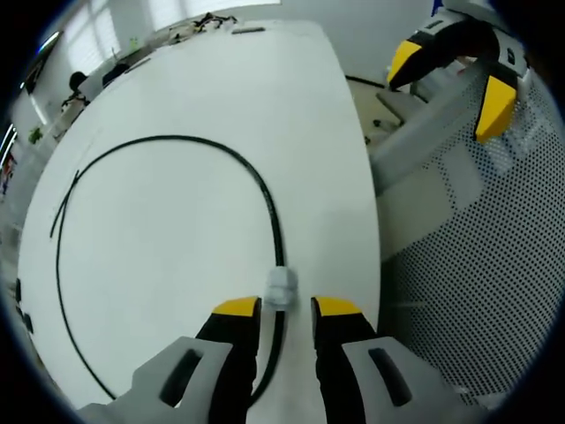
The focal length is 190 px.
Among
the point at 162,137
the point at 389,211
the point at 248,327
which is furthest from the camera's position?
the point at 162,137

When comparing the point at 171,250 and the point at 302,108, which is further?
the point at 302,108

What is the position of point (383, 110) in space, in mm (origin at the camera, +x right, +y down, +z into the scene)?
(986, -1024, 1483)

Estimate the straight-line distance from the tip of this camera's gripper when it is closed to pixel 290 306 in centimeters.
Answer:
1.7

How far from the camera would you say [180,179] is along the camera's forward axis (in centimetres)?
17.5

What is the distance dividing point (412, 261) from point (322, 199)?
10.4 cm

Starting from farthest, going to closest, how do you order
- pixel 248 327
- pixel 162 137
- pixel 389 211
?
pixel 162 137 > pixel 389 211 > pixel 248 327

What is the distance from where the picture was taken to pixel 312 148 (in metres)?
0.194

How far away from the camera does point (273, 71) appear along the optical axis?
0.290 meters

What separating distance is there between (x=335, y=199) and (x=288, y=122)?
0.118 meters

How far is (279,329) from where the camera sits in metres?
0.119

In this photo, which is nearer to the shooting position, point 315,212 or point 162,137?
point 315,212

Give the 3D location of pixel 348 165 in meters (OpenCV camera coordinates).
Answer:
(0.067, -0.050, 0.186)

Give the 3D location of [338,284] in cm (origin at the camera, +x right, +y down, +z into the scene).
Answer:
(4.2, 5.6, 13.5)

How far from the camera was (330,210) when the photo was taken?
6.41 inches

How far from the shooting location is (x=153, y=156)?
192 millimetres

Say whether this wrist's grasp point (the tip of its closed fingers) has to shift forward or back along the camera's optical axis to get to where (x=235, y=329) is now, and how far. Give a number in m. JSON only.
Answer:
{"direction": "back", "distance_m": 0.048}

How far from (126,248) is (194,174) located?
11.1 cm

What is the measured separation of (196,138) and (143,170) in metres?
0.081

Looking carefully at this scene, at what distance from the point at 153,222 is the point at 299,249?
0.146 meters

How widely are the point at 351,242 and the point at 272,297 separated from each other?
3.12 inches

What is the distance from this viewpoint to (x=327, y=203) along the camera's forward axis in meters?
0.166

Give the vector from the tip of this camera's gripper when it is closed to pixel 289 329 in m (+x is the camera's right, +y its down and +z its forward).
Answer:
(-0.001, 0.028, 0.004)

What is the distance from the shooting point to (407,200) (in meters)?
0.154

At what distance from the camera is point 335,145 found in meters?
0.198

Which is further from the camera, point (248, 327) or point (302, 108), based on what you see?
point (302, 108)

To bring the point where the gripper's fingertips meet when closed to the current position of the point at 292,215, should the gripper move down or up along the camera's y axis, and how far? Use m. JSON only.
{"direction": "up", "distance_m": 0.057}
